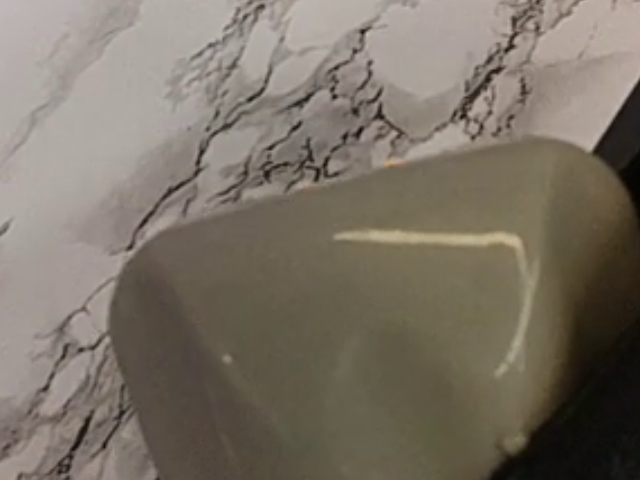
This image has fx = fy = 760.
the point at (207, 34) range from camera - 11.1 inches
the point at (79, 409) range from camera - 8.7 inches
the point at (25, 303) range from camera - 9.3 inches
